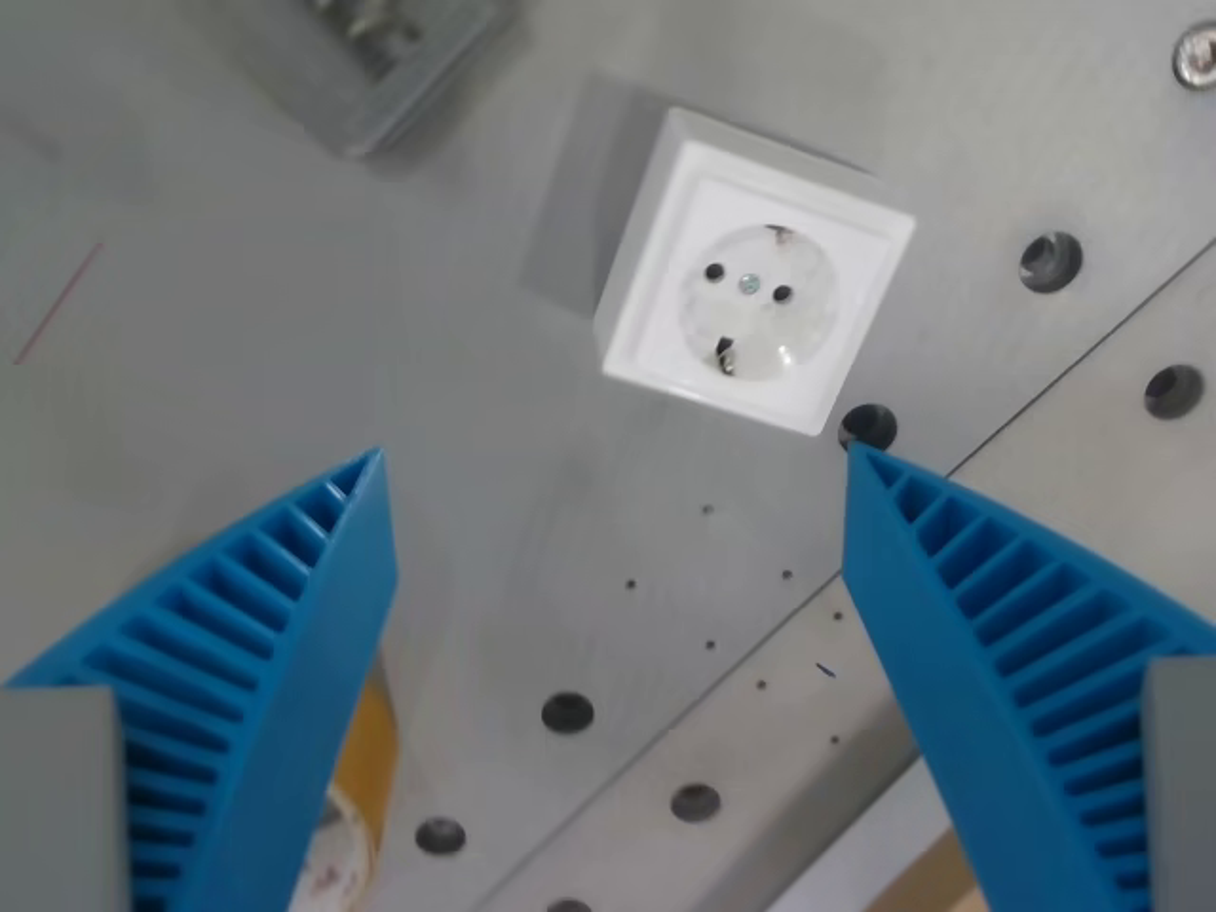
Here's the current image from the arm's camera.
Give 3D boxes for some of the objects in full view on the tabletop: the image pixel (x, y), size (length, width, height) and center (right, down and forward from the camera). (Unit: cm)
white power socket: [749, 274]; [6.4, 6.2, 5.2]; [3.5, -5.1, 30.6] cm

